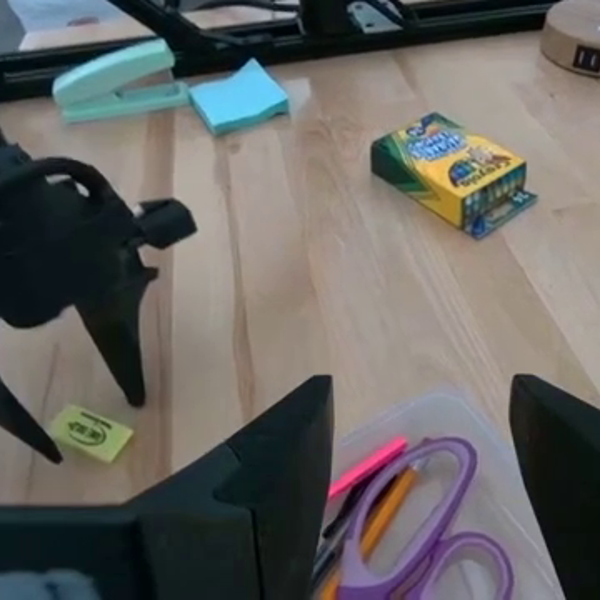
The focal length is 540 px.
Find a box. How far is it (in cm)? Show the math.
Position in the image: (457, 172)
Opposite edges: (390, 133), (520, 211)
Span in the image = √((520 − 390)² + (211 − 133)²) = 152 px
Actual span ≈ 11.7 cm
Depth = focal length × actual span / span in the image = 540 × 11.7 / 152 = 41.6 cm
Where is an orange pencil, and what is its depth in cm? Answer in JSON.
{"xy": [384, 515], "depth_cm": 24.7}
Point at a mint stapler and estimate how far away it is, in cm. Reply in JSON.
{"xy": [90, 97], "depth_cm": 50.5}
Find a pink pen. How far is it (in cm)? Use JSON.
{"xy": [379, 459], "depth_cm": 25.7}
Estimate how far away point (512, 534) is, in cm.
24.8
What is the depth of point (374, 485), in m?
0.25
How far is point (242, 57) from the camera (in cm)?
56.6
